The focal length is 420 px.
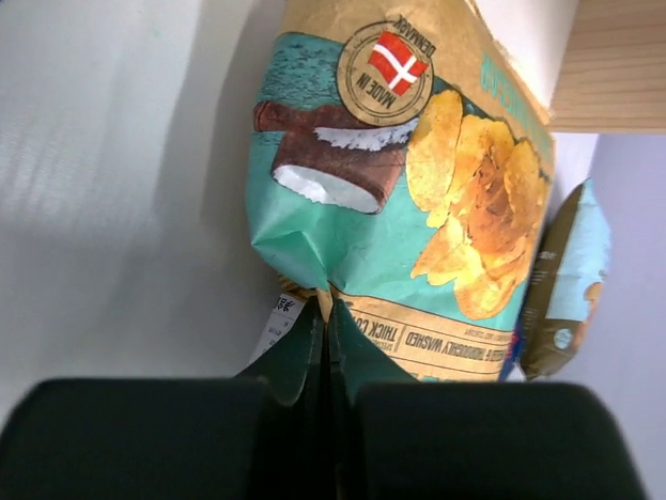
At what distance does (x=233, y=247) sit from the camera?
0.568 feet

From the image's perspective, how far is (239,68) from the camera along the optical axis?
0.520 feet

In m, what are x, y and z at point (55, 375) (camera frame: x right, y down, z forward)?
(-0.087, 0.039, 0.129)

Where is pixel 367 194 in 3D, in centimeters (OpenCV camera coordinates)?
(1.1, -1.8, 13.8)

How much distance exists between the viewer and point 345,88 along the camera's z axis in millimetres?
133

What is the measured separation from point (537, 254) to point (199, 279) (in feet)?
1.74

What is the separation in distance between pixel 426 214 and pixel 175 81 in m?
0.10

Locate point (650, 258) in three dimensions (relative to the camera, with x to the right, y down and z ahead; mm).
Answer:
(586, 15, 758)

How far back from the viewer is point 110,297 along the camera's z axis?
0.14m

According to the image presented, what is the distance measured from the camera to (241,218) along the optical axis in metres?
0.17

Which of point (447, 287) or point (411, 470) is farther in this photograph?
point (447, 287)

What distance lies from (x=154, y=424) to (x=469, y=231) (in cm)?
15.8

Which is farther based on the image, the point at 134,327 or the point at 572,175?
the point at 572,175

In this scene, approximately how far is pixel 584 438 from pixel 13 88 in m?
0.14

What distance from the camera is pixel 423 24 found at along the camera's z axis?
0.460 feet

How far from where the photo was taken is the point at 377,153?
0.14 m

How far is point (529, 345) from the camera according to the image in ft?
1.78

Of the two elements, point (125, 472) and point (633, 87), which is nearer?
point (125, 472)

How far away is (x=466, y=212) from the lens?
0.17 metres

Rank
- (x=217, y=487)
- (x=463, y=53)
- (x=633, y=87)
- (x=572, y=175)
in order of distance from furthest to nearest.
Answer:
(x=572, y=175) > (x=633, y=87) > (x=463, y=53) > (x=217, y=487)

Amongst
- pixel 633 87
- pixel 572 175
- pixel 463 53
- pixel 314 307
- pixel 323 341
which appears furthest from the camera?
pixel 572 175

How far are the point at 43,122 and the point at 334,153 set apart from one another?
83 millimetres

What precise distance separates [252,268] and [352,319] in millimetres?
79
